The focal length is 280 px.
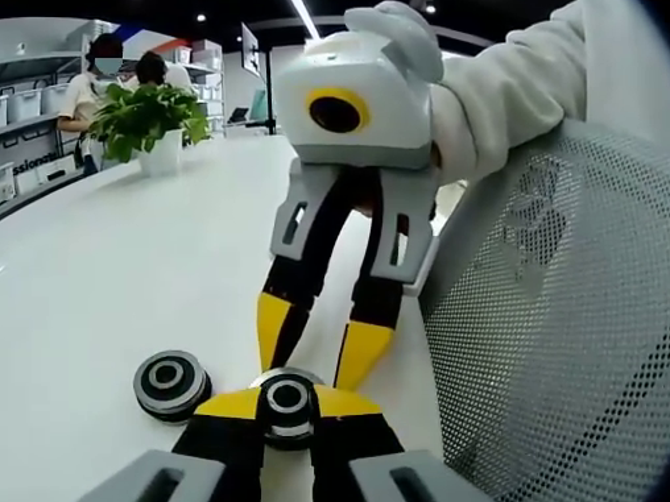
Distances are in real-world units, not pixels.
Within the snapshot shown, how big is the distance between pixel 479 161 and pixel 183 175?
0.678m

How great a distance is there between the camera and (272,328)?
13.9 centimetres

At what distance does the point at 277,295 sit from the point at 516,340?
15.1 centimetres

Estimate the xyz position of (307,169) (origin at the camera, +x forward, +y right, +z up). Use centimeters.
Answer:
(15.7, -1.5, 4.8)

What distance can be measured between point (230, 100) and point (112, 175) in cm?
514.1

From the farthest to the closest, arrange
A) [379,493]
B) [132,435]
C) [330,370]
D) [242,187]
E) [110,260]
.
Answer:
[242,187] → [110,260] → [330,370] → [132,435] → [379,493]

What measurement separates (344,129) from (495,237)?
159mm

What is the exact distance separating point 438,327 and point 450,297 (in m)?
0.028

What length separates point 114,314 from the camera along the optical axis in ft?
0.565

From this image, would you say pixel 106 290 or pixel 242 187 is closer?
pixel 106 290

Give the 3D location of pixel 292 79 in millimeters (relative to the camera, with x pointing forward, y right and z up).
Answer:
(98, -15, 71)

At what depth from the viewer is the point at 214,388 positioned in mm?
134

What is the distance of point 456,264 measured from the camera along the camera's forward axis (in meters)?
0.235

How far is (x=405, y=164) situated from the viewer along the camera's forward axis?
13.4cm

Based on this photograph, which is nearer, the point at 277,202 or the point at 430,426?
the point at 430,426

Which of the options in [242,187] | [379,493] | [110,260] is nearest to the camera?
[379,493]

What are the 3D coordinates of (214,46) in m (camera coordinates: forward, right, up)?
(3.575, -1.951, 3.645)

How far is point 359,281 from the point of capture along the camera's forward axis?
13.3 cm

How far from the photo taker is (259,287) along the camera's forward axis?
0.226m

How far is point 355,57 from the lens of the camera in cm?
9.0

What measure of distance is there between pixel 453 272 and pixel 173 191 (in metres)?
0.525

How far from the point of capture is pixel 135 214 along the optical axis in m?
0.379

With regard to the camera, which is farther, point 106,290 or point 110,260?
point 110,260
